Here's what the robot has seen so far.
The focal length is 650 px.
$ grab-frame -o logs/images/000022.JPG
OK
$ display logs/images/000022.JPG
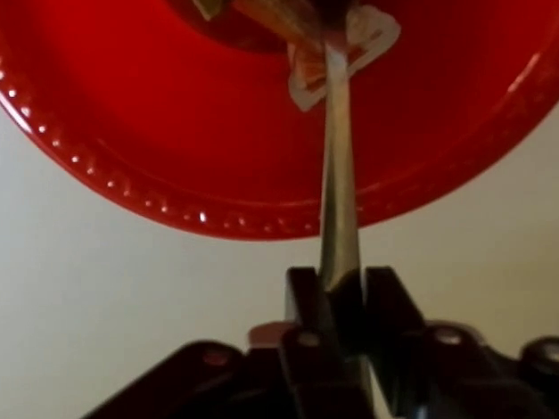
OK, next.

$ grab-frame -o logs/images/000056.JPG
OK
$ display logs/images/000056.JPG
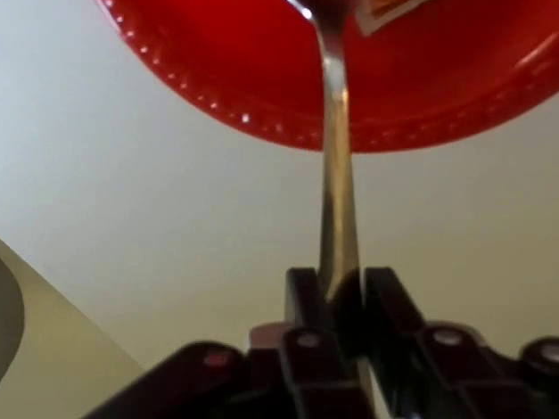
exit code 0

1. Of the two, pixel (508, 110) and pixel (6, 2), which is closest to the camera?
pixel (508, 110)
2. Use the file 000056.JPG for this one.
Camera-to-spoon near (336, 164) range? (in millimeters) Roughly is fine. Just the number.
162
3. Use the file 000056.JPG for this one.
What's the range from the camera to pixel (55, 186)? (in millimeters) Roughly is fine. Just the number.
297
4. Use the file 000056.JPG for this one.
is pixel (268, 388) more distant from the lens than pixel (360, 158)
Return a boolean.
False
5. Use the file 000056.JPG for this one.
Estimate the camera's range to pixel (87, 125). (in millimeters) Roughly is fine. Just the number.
270
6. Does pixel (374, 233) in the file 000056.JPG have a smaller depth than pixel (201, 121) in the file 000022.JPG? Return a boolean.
False
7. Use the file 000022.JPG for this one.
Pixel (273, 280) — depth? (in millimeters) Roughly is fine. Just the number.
241
